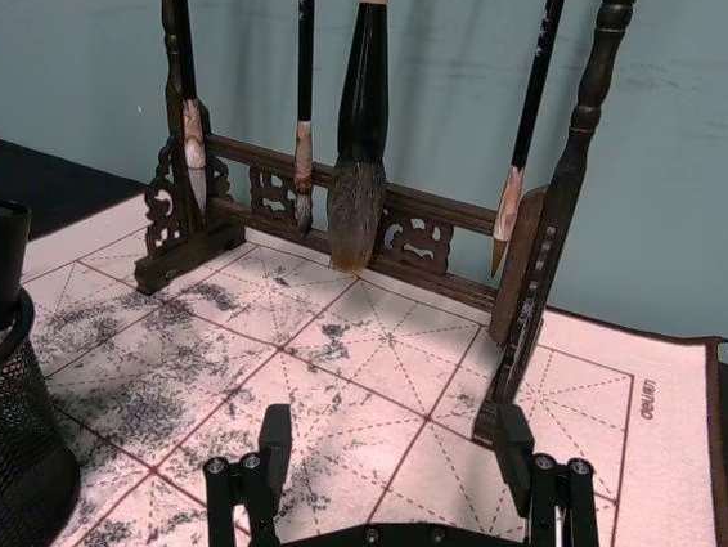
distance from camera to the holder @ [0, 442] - 7 inches
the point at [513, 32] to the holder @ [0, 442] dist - 13 inches
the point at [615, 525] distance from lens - 9 inches
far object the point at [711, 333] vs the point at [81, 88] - The point at [81, 88]
